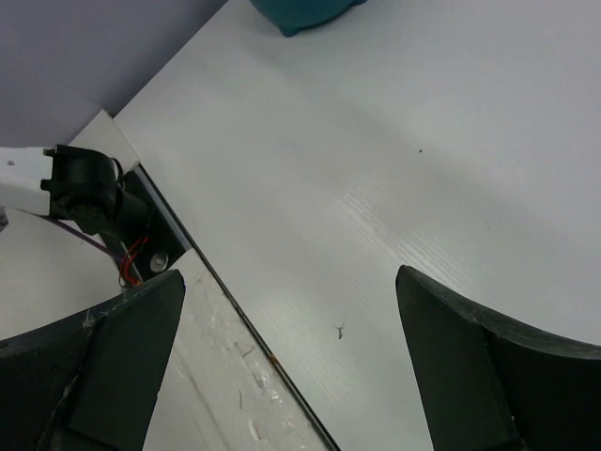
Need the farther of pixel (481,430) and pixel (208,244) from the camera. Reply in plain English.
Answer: Between pixel (481,430) and pixel (208,244), the more distant from the lens is pixel (208,244).
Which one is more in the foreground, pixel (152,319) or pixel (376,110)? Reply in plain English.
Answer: Of pixel (376,110) and pixel (152,319), the one nearer the lens is pixel (152,319).
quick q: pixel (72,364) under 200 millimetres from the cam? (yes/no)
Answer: Yes.
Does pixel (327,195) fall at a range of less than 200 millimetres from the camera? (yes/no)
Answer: No.
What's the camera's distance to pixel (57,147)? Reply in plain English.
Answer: The range from the camera to pixel (57,147) is 416 millimetres.
